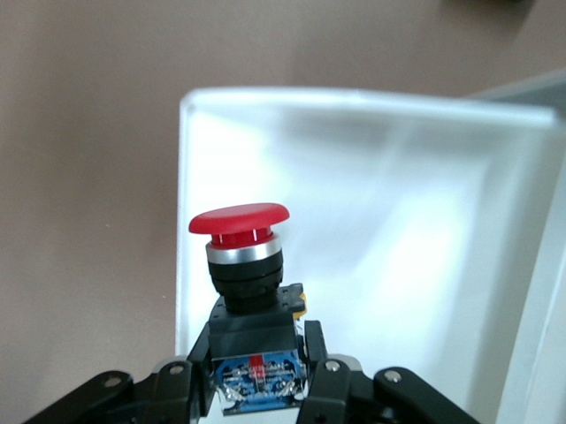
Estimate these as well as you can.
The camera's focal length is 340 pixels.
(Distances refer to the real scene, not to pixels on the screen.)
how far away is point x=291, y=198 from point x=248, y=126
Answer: about 0.070 m
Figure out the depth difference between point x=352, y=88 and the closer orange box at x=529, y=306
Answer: not in this picture
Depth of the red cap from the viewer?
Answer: about 0.129 m
